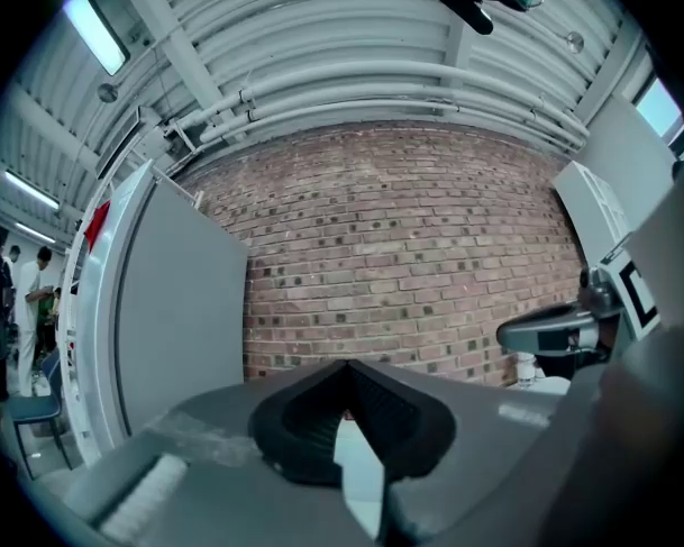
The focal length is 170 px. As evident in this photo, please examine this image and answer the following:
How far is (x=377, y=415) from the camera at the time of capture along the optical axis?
7.1cm

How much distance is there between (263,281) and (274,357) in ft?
1.164

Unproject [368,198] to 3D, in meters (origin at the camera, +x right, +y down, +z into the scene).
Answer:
(0.138, -0.384, 0.813)

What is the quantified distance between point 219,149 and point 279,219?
1.289 m

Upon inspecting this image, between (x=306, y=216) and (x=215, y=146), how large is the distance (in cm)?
144.9

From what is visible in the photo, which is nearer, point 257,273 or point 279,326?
point 279,326

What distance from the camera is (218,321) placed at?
20.19 inches

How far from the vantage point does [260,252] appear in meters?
0.812

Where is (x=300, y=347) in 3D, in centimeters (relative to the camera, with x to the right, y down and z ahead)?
(-17.3, 31.1, 66.4)

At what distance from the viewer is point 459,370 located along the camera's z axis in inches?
21.81

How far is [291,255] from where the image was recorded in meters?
0.781

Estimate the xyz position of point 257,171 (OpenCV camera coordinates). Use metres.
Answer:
(-0.585, -0.712, 0.998)

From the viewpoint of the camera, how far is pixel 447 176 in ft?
2.619

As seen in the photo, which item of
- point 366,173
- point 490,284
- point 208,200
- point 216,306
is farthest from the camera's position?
point 208,200

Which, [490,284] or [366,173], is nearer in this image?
[490,284]

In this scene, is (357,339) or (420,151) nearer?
(357,339)

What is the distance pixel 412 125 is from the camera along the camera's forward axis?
961mm

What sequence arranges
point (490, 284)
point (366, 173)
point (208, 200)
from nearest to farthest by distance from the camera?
point (490, 284) → point (366, 173) → point (208, 200)

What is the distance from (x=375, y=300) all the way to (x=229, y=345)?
60.3 cm

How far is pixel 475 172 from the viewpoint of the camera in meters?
0.789

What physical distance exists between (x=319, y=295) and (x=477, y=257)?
0.748 meters

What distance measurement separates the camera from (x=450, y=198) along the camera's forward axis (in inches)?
29.93

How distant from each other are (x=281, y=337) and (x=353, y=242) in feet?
1.740
